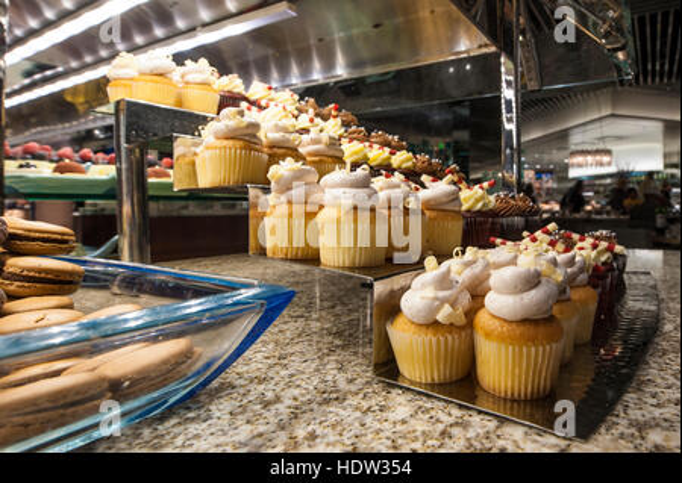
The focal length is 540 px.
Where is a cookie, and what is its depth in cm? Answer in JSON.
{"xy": [147, 365], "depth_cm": 29.3}
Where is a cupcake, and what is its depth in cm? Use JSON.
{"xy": [519, 335], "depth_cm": 36.9}
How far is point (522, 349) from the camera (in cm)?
36.5
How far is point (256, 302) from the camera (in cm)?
32.3
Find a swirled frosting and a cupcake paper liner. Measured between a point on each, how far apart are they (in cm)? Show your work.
Swirled frosting: pixel (520, 294), depth ≈ 36.7 cm
Cupcake paper liner: pixel (517, 368), depth ≈ 36.4 cm
Difference in the image plane ≈ 5.0 cm
Depth difference = 36.7 - 36.4 = 0.3 cm
Distance = sqrt(difference in the image plane^2 + depth difference^2) = sqrt(5.0^2 + 0.3^2) = 5.0 cm
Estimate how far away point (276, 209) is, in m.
0.500
